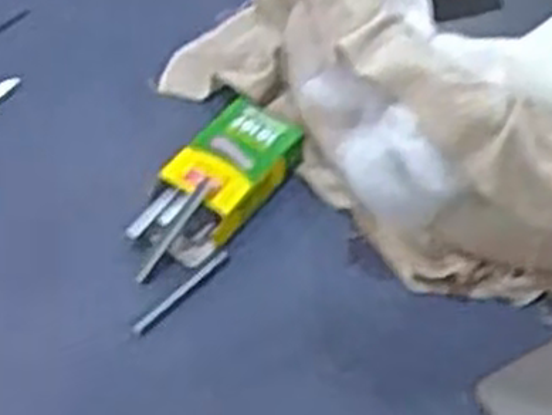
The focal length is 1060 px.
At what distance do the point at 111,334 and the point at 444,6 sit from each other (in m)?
0.373

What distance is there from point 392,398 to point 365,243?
0.138 metres

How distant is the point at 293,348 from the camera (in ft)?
2.750

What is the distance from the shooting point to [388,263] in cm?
87.2

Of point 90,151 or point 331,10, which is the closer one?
point 331,10

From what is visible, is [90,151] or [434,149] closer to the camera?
[434,149]

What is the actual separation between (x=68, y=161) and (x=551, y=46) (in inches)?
17.14

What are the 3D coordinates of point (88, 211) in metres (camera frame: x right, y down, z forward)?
(-0.162, 0.003, 0.915)

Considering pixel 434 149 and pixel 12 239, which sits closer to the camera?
pixel 434 149

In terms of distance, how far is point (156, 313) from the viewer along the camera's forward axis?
2.820 ft

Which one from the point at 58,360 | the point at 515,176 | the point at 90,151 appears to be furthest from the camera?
the point at 90,151

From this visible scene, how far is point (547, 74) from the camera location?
31.63 inches

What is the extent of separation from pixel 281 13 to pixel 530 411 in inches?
18.21

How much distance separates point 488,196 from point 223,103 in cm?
29.1

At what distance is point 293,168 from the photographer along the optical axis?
3.059ft

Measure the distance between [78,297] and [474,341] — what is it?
12.51 inches

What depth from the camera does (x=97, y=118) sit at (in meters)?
1.009

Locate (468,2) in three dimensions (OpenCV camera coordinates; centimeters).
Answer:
(15.3, -16.3, 84.7)

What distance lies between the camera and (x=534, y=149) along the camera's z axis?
756 millimetres

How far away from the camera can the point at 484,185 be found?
2.582ft

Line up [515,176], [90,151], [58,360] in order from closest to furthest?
[515,176] → [58,360] → [90,151]

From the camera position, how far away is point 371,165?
31.91 inches

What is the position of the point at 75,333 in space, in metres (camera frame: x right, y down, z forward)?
(-0.161, 0.101, 0.854)
